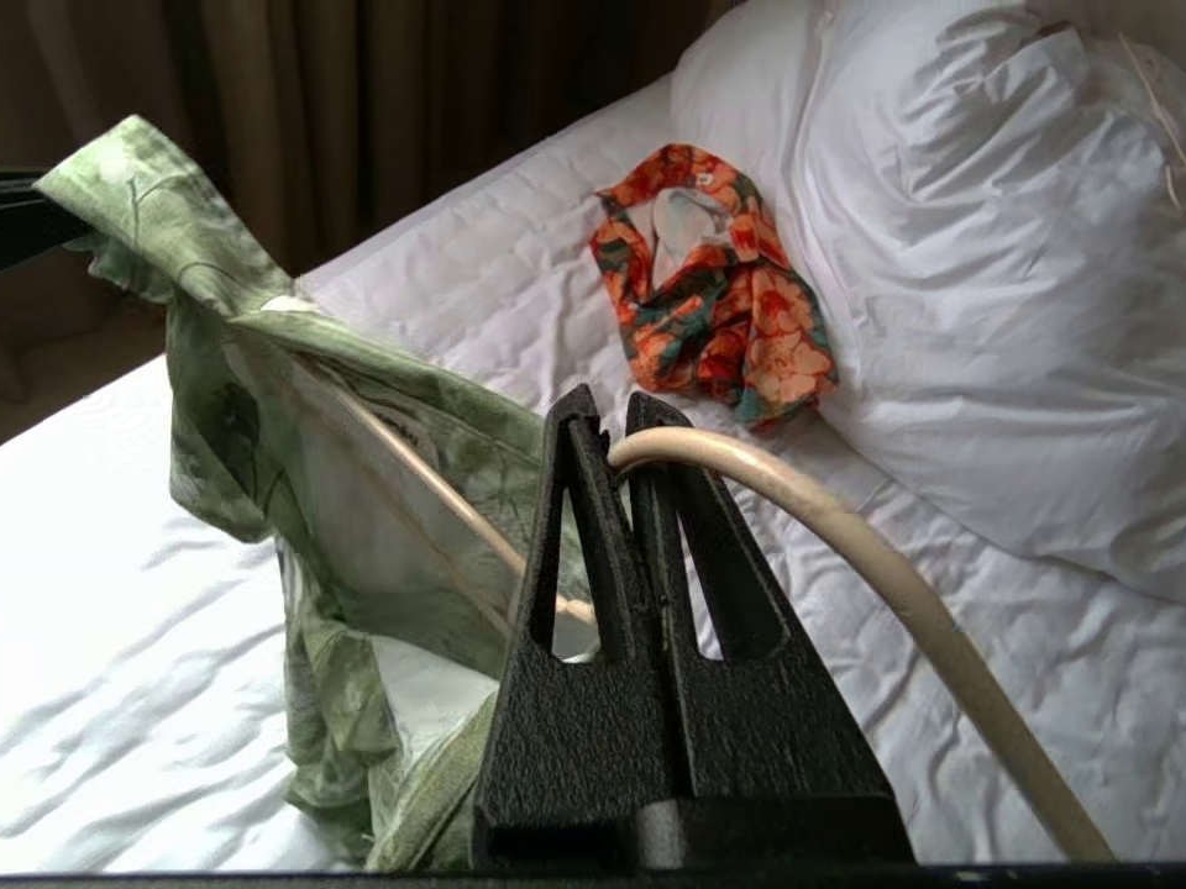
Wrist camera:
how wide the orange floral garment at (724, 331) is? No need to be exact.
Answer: Probably around 22 centimeters.
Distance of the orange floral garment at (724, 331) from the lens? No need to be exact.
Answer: Its depth is about 92 centimeters.
